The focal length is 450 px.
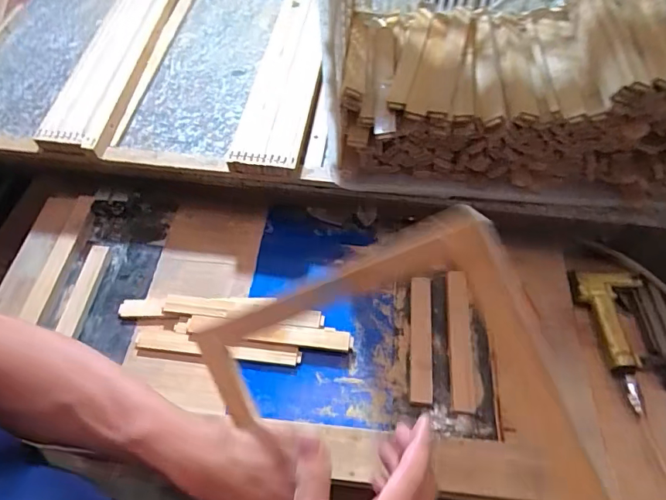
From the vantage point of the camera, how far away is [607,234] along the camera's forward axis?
73.9 centimetres

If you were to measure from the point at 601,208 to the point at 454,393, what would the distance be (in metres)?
0.367

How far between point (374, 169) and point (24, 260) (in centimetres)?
61.9

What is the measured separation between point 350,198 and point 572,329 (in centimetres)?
41.2

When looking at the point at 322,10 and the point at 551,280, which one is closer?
the point at 322,10

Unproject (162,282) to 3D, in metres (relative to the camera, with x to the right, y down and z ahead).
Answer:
(-0.286, 0.054, 0.764)

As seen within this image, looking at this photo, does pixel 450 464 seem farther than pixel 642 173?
No

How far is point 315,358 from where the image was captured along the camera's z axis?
26.93 inches

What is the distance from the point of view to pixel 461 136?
64.5 centimetres

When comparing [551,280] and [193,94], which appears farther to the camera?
[193,94]

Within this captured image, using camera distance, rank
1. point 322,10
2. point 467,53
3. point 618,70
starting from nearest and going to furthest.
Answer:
point 322,10
point 618,70
point 467,53

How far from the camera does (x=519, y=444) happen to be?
2.012 feet

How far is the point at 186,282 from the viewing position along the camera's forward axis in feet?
2.510

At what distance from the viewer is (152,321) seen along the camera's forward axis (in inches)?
27.78

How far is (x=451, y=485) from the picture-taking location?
22.31 inches

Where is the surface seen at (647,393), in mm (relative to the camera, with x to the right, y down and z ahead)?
(461, 210, 666)

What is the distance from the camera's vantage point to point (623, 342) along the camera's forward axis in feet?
2.257

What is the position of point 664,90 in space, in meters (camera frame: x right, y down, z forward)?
(0.414, -0.200, 0.569)

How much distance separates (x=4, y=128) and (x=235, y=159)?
0.449 m

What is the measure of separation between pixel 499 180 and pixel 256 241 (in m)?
0.423

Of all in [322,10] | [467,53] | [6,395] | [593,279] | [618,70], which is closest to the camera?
[6,395]

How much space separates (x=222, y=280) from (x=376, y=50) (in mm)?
465

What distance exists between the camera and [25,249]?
78.7 centimetres
